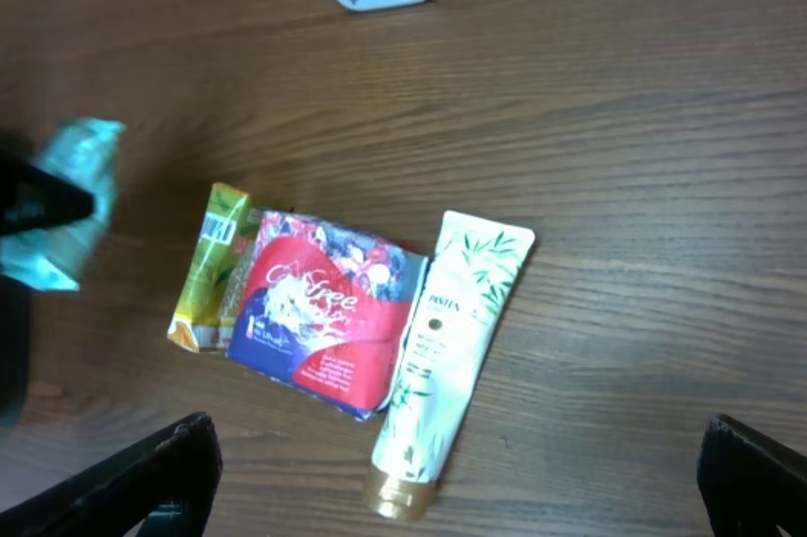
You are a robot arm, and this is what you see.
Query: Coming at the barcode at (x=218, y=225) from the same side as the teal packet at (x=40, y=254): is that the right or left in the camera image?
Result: left
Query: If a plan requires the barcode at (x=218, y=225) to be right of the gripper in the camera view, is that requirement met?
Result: no
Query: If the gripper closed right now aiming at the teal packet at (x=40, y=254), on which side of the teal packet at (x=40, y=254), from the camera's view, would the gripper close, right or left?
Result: right
